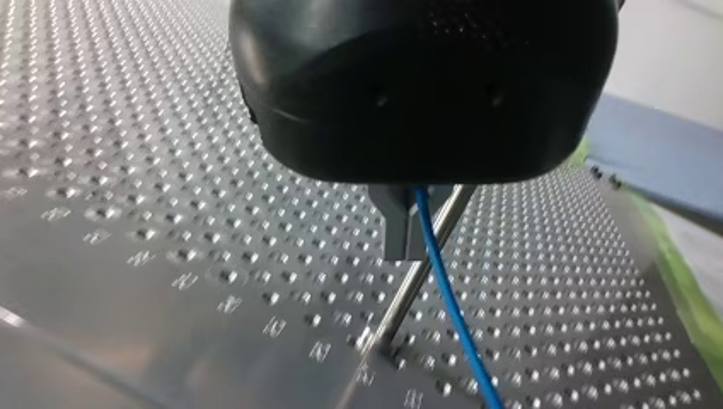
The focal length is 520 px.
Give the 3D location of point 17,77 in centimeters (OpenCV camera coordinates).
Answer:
(-20.2, -8.3, 30.0)

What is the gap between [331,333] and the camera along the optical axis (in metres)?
0.212

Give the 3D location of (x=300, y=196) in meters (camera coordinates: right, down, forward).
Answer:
(-0.040, -0.014, 0.311)

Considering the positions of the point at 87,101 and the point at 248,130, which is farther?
the point at 248,130

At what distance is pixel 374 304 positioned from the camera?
241mm

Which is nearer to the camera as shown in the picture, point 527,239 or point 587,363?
point 587,363

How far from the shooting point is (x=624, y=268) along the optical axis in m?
0.429

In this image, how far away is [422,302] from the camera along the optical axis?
10.21 inches

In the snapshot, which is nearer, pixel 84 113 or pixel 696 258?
pixel 84 113

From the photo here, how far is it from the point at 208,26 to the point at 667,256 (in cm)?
55.8

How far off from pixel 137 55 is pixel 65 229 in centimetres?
26.0

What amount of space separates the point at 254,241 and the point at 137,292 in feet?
0.225

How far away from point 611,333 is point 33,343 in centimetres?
29.4

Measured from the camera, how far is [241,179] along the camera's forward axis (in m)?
0.299

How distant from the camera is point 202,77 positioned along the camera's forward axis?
0.435 meters

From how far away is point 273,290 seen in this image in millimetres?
221

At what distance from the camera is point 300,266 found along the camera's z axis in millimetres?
245

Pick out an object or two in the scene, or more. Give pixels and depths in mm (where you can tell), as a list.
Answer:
- thin upright post (416, 276): 202 mm
- blue cable (456, 316)
